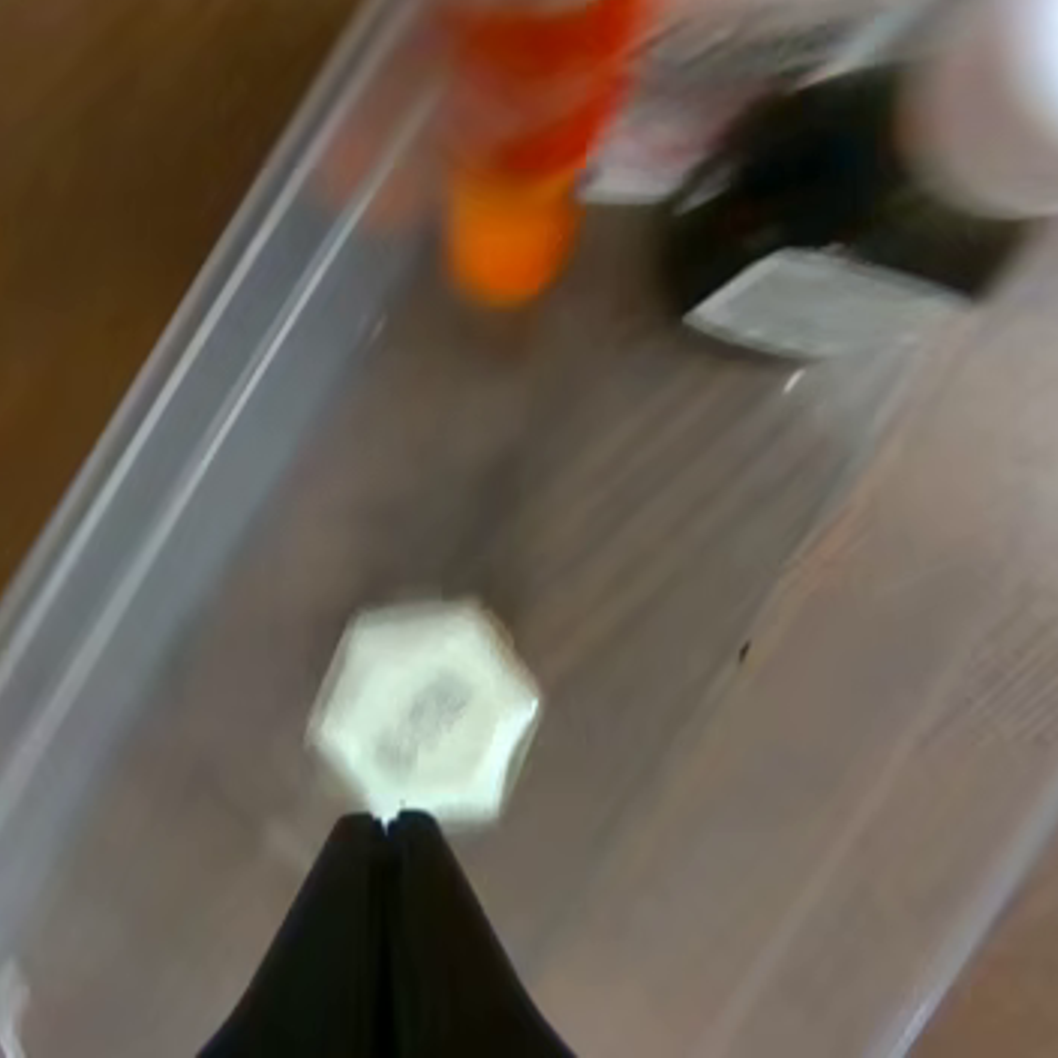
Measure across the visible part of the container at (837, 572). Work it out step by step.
Physical size ≈ 23.8 cm
Edge pixels: (166, 335), (1031, 856)
Size in the image = sqrt((1031 - 166)^2 + (856 - 335)^2) = 1010 px
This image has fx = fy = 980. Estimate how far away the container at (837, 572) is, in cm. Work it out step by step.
Distance = focal length * physical size / size in the image = 980 * 23.8 / 1010 = 23.1 cm
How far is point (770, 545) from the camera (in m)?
0.229
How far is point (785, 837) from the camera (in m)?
0.229
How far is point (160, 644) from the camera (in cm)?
23.3
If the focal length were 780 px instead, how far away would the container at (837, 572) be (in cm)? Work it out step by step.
Distance = focal length * physical size / size in the image = 780 * 23.8 / 1010 = 18.4 cm
